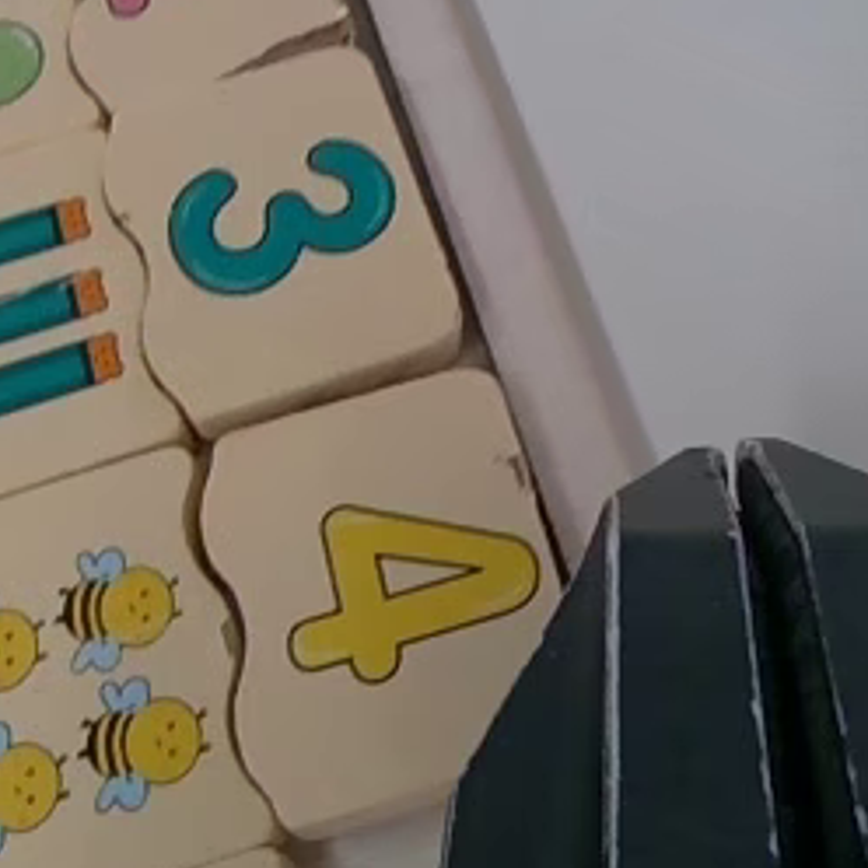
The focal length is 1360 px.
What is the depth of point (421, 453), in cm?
11.7
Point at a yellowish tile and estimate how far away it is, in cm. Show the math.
Location: (369, 526)
Edge pixels: (334, 405), (432, 799)
Apparent size = sqrt((432 - 334)^2 + (799 - 405)^2) = 406 px
Actual size: about 3.5 cm
Distance from the camera = focal length * actual size / apparent size = 1360 * 3.5 / 406 = 11.7 cm
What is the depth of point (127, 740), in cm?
10.7
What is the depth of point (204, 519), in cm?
11.5
